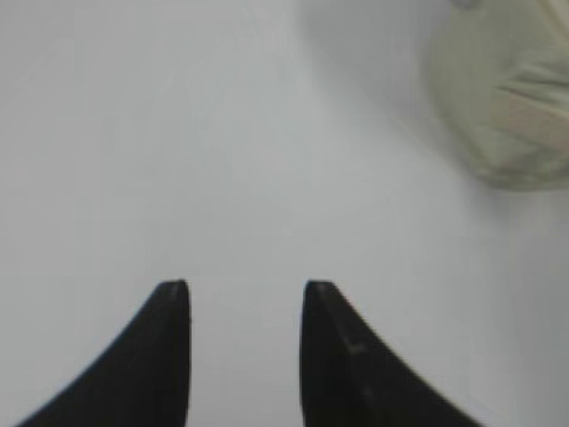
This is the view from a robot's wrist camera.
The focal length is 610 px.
**Question:** Robot, how far forward along the tool axis is the bag at x=527, y=72 from your fingertips?
**Answer:** ~253 mm.

**Question:** Is the bag at x=527, y=72 leftward or rightward of the gripper?
**Answer:** Right.

